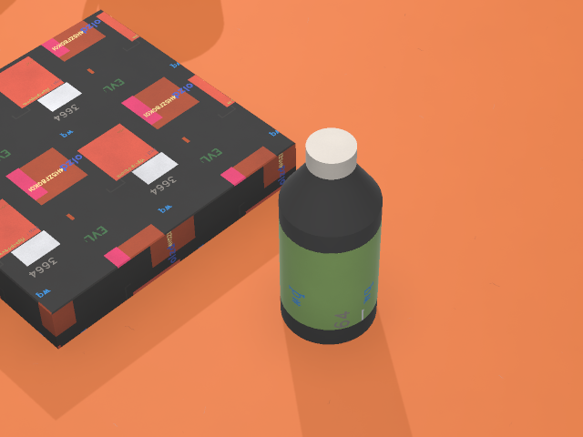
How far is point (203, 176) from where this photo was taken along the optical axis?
3.262 ft

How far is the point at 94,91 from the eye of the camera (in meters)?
1.053

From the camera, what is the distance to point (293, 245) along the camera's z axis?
0.885 meters

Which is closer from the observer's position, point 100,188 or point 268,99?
point 100,188

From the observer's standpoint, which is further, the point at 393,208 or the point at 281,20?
the point at 281,20

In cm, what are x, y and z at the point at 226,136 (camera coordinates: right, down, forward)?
(-4.5, -5.7, 102.1)

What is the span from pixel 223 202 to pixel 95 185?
0.087 metres

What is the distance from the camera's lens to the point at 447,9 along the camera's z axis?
46.09 inches

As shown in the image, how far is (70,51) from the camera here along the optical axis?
3.555 ft

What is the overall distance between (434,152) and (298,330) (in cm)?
19.4

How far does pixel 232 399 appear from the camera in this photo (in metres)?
0.912

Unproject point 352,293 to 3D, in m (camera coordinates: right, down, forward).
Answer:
(0.037, 0.046, 0.909)

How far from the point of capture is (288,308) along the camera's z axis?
936 millimetres

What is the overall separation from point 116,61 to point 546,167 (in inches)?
12.60

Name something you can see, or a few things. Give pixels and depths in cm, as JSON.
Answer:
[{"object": "bottle", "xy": [330, 242], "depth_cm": 87.0}]

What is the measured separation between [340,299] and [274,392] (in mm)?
71

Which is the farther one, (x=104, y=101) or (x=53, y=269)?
(x=104, y=101)

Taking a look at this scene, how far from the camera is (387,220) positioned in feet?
3.328
